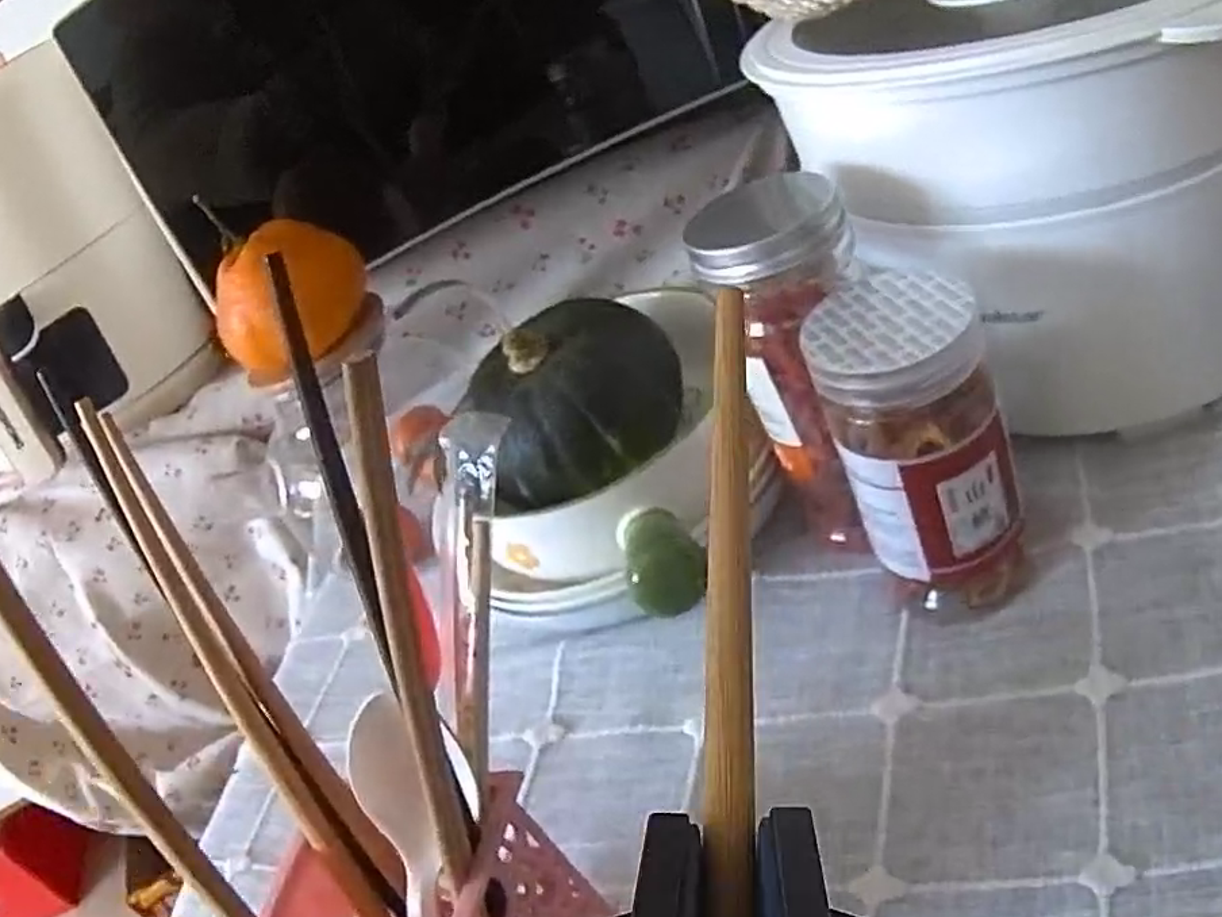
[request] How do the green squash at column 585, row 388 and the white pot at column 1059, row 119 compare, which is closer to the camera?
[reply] The white pot
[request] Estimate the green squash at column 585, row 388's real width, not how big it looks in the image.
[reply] About 7.7cm
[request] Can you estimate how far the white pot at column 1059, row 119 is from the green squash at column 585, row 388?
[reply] About 21.0cm
